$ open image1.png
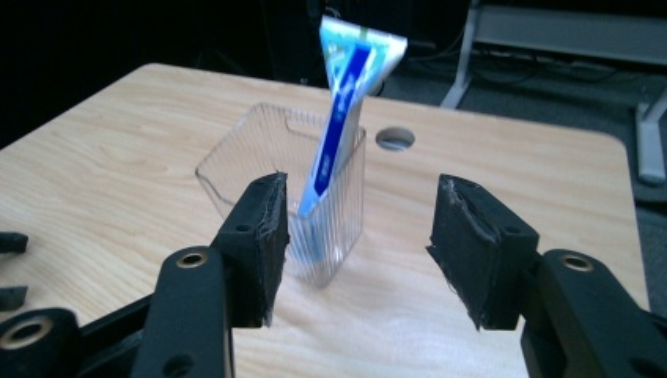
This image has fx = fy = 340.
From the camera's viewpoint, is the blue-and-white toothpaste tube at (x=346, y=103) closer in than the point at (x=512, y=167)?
Yes
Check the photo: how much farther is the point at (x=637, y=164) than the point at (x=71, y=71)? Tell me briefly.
By about 17.1 centimeters.
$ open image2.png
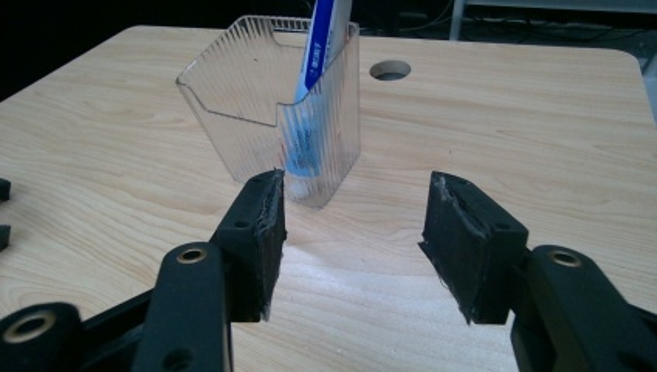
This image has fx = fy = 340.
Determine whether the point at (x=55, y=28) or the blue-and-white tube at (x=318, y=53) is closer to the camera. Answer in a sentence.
The blue-and-white tube at (x=318, y=53) is nearer the lens.
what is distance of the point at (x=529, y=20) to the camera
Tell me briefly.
Depth: 168.3 centimeters.
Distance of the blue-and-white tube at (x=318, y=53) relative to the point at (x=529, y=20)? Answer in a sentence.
The distance is about 193.9 centimeters.
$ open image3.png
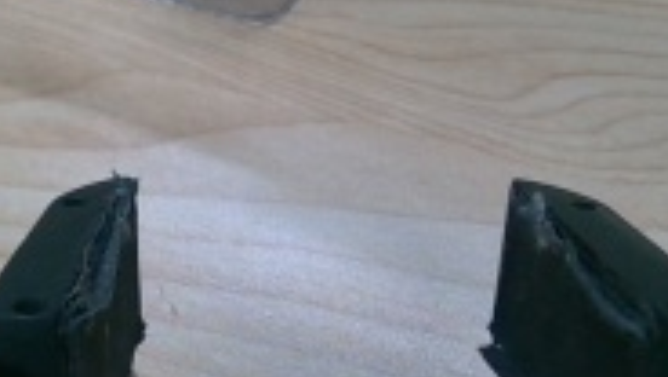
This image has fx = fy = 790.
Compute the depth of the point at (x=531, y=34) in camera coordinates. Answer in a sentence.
I'd estimate 18.2 centimeters.
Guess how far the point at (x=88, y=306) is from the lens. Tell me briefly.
Approximately 7.5 centimeters.
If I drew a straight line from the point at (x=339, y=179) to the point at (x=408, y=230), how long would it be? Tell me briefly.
1.9 centimeters or so.
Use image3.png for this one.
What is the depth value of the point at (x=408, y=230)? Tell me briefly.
15.5 centimeters.
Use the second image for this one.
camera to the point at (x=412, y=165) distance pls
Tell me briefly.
Maybe 29.5 centimeters.
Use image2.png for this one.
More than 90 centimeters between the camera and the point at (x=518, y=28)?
Yes
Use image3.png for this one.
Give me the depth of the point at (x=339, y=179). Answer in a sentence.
Its depth is about 16.4 centimeters.
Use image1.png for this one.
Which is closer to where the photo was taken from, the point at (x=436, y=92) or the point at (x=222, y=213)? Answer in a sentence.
The nearer one is the point at (x=222, y=213).
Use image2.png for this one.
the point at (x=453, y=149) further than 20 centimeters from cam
Yes
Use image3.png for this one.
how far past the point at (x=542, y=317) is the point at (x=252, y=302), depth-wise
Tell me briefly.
Approximately 5.5 centimeters.
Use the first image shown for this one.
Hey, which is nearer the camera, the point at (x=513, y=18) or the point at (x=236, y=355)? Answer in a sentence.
The closer one is the point at (x=236, y=355).
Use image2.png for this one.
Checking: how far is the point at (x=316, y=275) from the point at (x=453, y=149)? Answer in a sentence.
The distance is about 16.6 centimeters.
